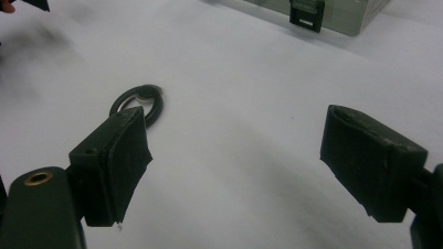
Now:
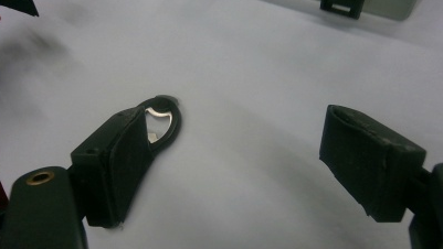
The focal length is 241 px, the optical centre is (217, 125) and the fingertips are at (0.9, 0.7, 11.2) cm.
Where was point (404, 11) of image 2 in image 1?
[355, 29]
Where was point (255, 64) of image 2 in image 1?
[232, 64]
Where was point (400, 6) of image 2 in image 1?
[352, 24]
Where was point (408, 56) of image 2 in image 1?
[355, 65]
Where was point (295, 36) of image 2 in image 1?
[267, 43]
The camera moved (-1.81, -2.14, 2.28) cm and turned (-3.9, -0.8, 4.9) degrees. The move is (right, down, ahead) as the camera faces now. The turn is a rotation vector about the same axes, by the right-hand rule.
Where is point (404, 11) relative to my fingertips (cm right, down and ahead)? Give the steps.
Match in image 1: (355, 29)
Lens distortion: small
Without the rotation = (355, 29) rotated by (3.9, 0.8, -4.9) degrees = (354, -4)
Disparity in x = 354 - 404 = -50 px
Pixels from centre = 354 - 217 = 137 px
Depth = (focal length · move right - pixels from centre · move ahead) / disparity = (241 · (-1.81) - 137 · 2.28) / (-50) = (-436.21 - 312.36) / (-50) = -748.57 / (-50) = 15.0 cm
Right of the camera ≈ 11.8 cm
Down from the camera ≈ -7.2 cm
Offset = (right, down, depth) - fingertips = (11.8, -7.2, 15.0) - (0.9, 0.7, 11.2) = (10.9, -7.9, 3.8) cm
Between the fingers? no
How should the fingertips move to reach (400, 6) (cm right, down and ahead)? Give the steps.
Match in image 1: (352, 24)
Lens distortion: small
Without the rotation = (352, 24) rotated by (3.9, 0.8, -4.9) degrees = (351, -9)
Disparity in x = 351 - 400 = -49 px
Pixels from centre = 351 - 217 = 134 px
Depth = (focal length · move right - pixels from centre · move ahead) / disparity = (241 · (-1.81) - 134 · 2.28) / (-49) = (-436.21 - 305.52) / (-49) = -741.73 / (-49) = 15.1 cm
Right of the camera ≈ 11.6 cm
Down from the camera ≈ -7.6 cm
Offset = (right, down, depth) - fingertips = (11.6, -7.6, 15.1) - (0.9, 0.7, 11.2) = (10.7, -8.3, 3.9) cm
Between the fingers? no
